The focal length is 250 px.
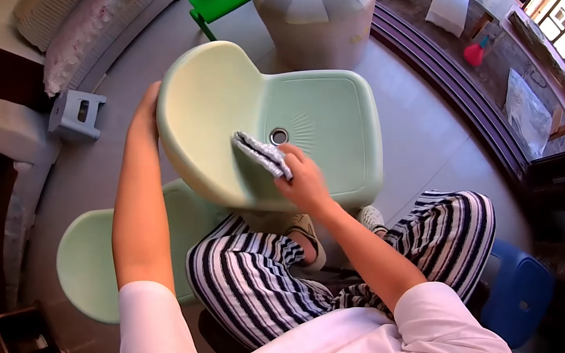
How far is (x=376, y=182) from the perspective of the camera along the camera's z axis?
1.678 ft

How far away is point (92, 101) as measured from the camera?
1.007 meters

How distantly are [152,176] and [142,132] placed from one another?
2.69 inches

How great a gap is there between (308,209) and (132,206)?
0.274 metres

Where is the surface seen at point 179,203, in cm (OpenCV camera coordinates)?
(-26.5, 6.6, 59.8)

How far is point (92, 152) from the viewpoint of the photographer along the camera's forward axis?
3.692 ft

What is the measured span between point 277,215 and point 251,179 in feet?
1.040

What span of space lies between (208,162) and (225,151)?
50 mm

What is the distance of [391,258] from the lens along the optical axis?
342 mm

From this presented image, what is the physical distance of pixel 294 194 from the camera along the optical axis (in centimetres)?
41.6

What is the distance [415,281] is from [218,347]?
0.413 metres

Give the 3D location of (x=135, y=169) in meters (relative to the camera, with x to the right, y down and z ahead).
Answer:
(-0.195, -0.014, 0.289)

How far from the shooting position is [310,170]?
0.420m

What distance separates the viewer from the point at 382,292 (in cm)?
33.7

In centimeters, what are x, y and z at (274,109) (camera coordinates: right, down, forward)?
(-1.8, -16.1, 57.6)

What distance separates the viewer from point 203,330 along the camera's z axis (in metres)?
0.413

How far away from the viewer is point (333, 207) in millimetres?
409
